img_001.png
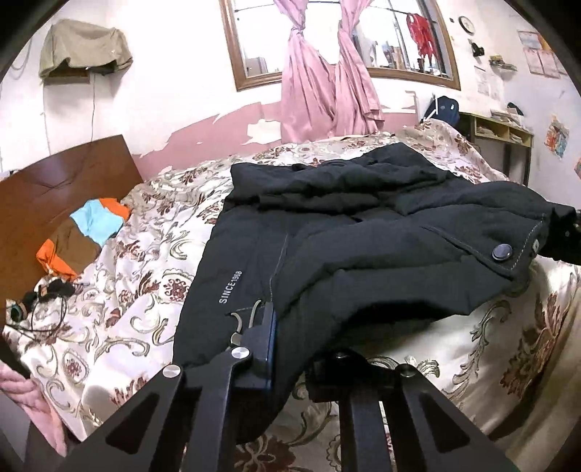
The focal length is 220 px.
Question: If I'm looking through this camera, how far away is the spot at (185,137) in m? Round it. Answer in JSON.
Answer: {"value_m": 1.27}

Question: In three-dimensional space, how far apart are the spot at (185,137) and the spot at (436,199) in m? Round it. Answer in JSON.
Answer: {"value_m": 1.51}

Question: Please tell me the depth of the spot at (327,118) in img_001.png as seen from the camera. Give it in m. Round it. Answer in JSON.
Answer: {"value_m": 1.24}

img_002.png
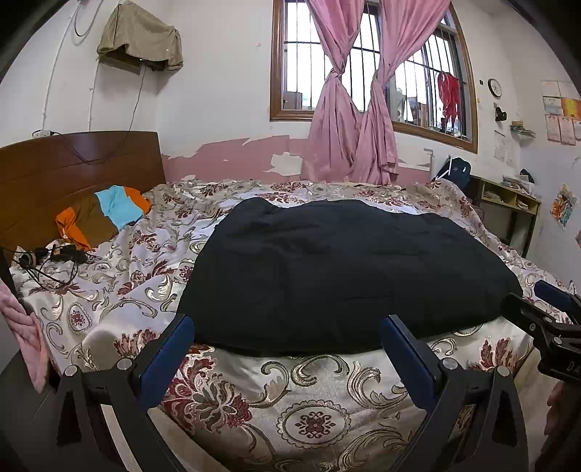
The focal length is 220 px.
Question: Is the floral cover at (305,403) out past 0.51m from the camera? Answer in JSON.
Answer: {"value": false}

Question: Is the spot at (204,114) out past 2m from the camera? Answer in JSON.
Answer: {"value": false}

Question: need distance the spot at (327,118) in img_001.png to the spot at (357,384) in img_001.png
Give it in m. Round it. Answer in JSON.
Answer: {"value_m": 1.50}

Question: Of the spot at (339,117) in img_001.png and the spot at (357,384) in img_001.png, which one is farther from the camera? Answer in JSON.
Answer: {"value": "spot at (339,117) in img_001.png"}

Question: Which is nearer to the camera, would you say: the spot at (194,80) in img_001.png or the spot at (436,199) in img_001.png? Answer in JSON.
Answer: {"value": "spot at (436,199) in img_001.png"}

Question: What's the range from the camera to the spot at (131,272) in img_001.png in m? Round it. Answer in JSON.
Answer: {"value_m": 0.47}

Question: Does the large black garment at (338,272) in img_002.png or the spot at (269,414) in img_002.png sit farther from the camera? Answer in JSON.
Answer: {"value": "large black garment at (338,272) in img_002.png"}

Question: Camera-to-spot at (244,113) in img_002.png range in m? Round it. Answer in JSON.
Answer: {"value_m": 1.36}

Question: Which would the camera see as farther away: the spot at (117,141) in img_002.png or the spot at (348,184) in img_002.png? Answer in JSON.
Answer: {"value": "spot at (348,184) in img_002.png"}

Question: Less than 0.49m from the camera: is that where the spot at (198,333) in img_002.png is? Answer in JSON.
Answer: {"value": true}

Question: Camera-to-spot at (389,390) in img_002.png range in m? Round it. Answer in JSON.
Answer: {"value_m": 0.23}

